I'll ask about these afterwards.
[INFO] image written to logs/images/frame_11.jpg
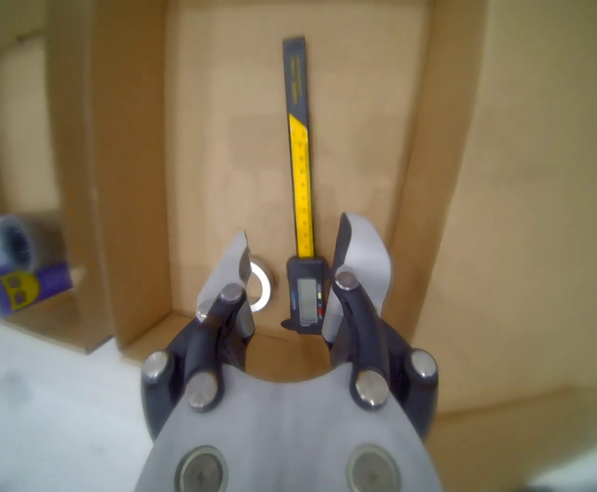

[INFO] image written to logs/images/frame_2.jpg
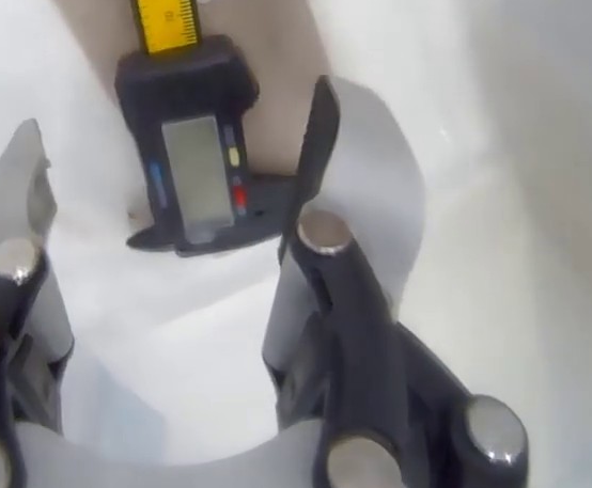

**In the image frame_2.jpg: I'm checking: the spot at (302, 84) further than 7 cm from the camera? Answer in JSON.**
{"answer": true}

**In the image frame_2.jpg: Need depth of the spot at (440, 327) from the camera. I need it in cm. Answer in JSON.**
{"answer_cm": 24.0}

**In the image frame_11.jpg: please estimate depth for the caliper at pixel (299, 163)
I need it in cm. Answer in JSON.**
{"answer_cm": 16.6}

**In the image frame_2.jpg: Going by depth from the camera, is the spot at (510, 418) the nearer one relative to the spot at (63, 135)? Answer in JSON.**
{"answer": true}

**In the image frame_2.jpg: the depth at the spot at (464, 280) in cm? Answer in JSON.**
{"answer_cm": 22.1}

